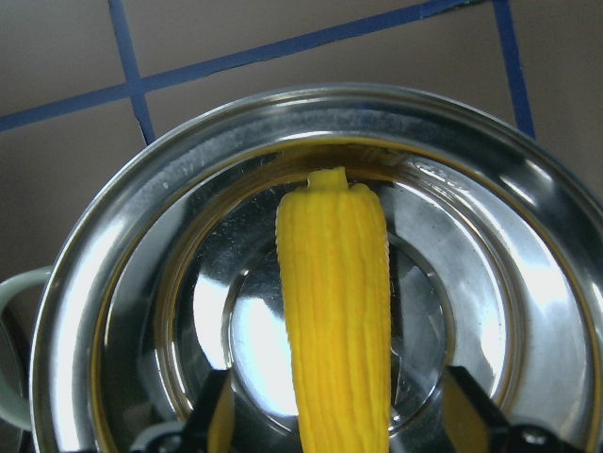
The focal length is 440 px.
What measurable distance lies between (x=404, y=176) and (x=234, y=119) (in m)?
0.101

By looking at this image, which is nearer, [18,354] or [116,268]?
[116,268]

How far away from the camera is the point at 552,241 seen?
170 millimetres

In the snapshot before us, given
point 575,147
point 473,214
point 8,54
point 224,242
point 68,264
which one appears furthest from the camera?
point 8,54

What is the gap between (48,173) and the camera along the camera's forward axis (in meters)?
0.305

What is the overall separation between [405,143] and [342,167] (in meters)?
0.052

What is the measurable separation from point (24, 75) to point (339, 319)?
274mm

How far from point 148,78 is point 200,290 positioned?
150 mm

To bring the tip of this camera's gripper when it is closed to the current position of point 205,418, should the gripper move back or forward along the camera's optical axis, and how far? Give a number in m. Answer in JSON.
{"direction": "back", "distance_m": 0.032}

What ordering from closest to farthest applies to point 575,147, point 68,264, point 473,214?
point 68,264, point 473,214, point 575,147

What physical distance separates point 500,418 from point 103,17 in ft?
1.060

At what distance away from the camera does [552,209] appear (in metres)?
0.164

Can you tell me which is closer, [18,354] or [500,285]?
[500,285]

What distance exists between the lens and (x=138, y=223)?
6.91 inches

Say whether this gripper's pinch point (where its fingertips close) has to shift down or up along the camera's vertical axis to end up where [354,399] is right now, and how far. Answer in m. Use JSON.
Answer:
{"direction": "down", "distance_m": 0.026}

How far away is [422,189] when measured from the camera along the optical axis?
233 millimetres

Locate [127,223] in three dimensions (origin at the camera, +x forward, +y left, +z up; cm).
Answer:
(17.4, 7.0, 0.2)

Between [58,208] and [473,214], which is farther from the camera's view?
[58,208]

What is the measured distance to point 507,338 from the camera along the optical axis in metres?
0.233

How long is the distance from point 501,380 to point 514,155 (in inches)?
5.31

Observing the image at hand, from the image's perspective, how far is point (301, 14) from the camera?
28.5 centimetres

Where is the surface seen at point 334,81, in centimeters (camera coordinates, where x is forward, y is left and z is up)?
(28.7, -2.0, 9.6)

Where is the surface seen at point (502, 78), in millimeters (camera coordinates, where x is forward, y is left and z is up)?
(279, -128, 95)

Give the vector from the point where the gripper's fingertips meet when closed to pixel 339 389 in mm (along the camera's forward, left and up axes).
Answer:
(53, -6, -21)

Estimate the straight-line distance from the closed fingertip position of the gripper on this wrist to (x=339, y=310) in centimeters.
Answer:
5.3

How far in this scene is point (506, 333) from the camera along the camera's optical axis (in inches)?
9.15

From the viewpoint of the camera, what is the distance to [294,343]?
0.218 metres
